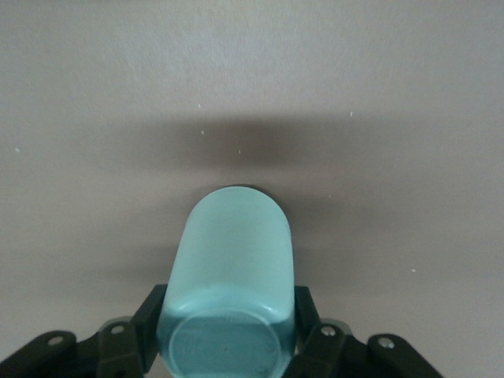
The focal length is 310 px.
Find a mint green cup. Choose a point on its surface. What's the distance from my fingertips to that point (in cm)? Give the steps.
Where the fingertips would meet: at (233, 301), depth ≈ 16.4 cm
Mint green cup: at (226, 322), depth ≈ 12.0 cm
Forward = object depth − fingertip depth = 12.0 − 16.4 = -4.4 cm
Right of the fingertips ≈ 0.0 cm
Down from the fingertips ≈ -0.8 cm
Distance = √(forward² + right² + down²) = √((-4.4)² + 0.0² + (-0.8)²) = 4.5 cm
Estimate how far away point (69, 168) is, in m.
0.19
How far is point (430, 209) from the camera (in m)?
0.20
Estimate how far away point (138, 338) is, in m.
0.12
